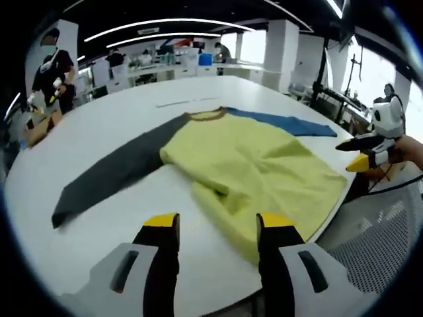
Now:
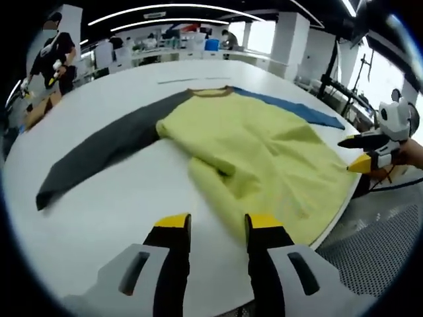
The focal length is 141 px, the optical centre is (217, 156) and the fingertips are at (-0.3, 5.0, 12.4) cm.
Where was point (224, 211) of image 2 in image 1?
[222, 228]
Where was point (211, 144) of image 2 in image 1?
[207, 169]
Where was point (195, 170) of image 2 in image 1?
[197, 193]
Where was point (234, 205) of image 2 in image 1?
[230, 221]
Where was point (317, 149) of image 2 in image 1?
[306, 162]
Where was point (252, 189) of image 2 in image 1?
[243, 205]
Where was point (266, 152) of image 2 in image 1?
[255, 171]
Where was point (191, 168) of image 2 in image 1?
[193, 191]
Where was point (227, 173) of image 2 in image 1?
[223, 193]
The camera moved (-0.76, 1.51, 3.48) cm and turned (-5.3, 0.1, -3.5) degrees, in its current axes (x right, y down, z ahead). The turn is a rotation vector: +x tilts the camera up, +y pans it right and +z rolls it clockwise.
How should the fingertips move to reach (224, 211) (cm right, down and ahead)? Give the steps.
In image 1: (222, 228)
Lens distortion: small
With the camera's turn undone = (222, 228) rotated by (5.3, -0.1, 3.5) degrees = (218, 212)
Parallax in x = 218 - 224 = -6 px, too small to triangulate
Depth by eye ≈ 14.2 cm
Right of the camera ≈ 0.7 cm
Down from the camera ≈ 5.9 cm
Offset = (right, down, depth) - fingertips = (0.7, 5.9, 14.2) - (-0.3, 5.0, 12.4) = (1.0, 0.9, 1.8) cm
Would closing now pinch that exact spot? no
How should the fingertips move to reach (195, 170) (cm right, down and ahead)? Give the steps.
In image 1: (197, 193)
Lens distortion: small
With the camera's turn undone = (197, 193) rotated by (5.3, -0.1, 3.5) degrees = (195, 178)
Parallax in y = 178 - 170 = 8 px, too small to triangulate
Depth by eye ≈ 18.0 cm
Right of the camera = (x - centre x) * depth / focal length = (195 - 217) * 18.0 / 141 = -2.8 cm
Down from the camera = (y - centre y) * depth / focal length = (170 - 156) * 18.0 / 141 = 1.8 cm
Offset = (right, down, depth) - fingertips = (-2.8, 1.8, 18.0) - (-0.3, 5.0, 12.4) = (-2.5, -3.2, 5.6) cm
Would closing now pinch that exact spot? no
